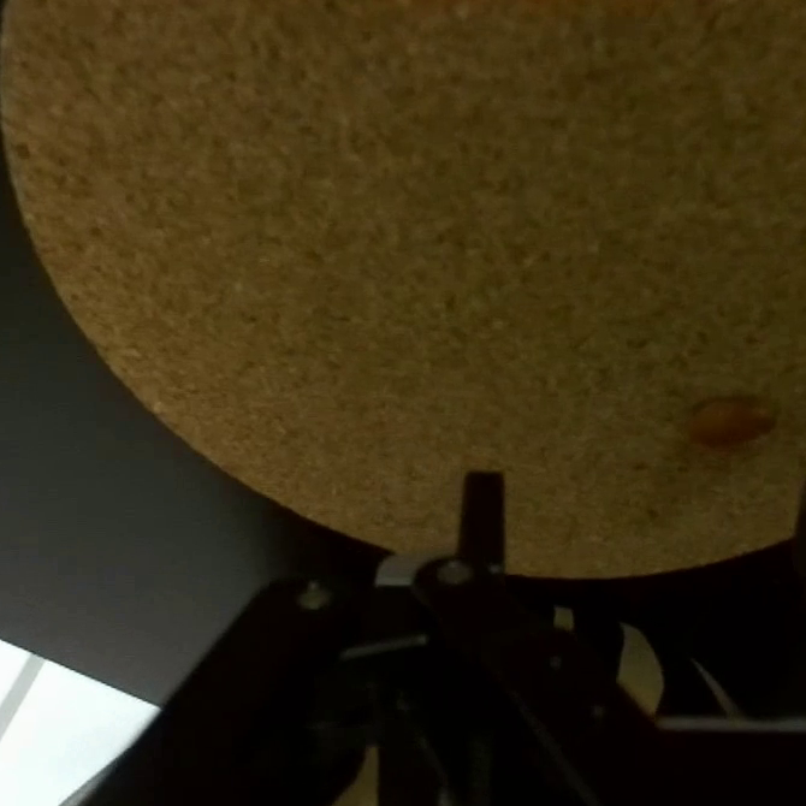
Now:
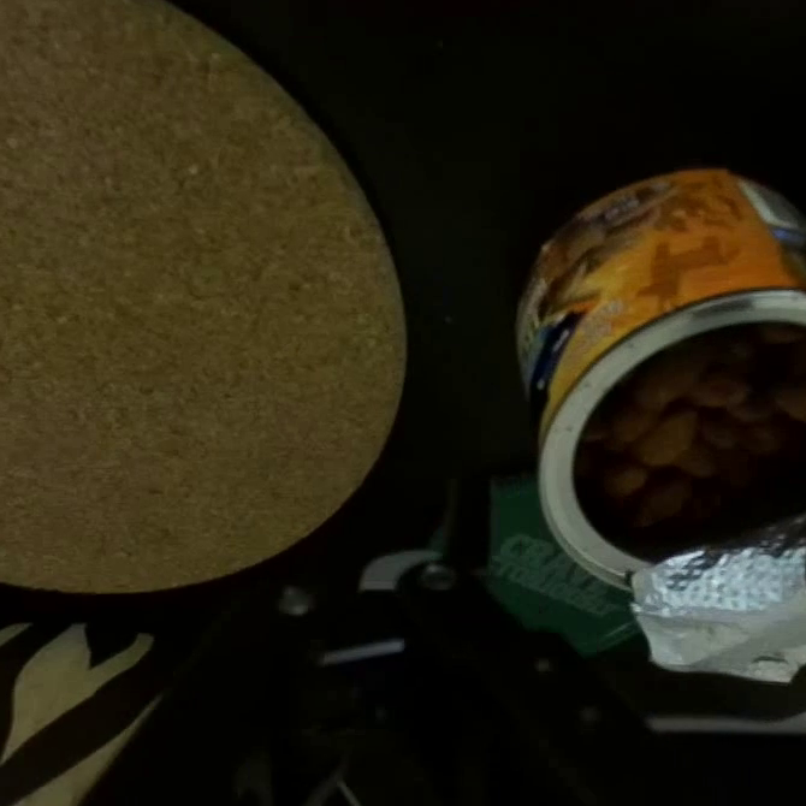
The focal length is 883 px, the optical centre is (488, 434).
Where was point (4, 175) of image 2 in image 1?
[452, 64]
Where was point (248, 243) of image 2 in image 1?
out of view
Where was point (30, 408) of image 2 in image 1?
[490, 378]
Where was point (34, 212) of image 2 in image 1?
[492, 113]
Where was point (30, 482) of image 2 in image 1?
[491, 463]
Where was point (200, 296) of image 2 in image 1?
[725, 202]
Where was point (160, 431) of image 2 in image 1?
[653, 394]
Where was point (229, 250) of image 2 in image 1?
[778, 122]
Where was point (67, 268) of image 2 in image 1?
[537, 189]
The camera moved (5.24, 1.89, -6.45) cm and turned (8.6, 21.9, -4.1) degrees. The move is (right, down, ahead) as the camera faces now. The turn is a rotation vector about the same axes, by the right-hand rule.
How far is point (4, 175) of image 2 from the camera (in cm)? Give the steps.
In image 1: (452, 64)
Lens distortion: small
With the camera's turn undone = (452, 64) rotated by (-8.6, -21.9, 4.1) degrees = (126, 174)
Disparity in x = 126 − 4 = 122 px
Pixels from centre = 126 − 488 = -362 px
Depth = (focal length × move right − pixels from centre × move ahead) / disparity = (883 × 5.24 − (-362) × (-6.45)) / 122 = (4626.92 − 2334.9) / 122 = 2292.02 / 122 = 18.8 cm
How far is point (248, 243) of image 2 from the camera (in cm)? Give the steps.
In image 1: out of view, so can't triangulate
Depth by eye ≈ 20.3 cm
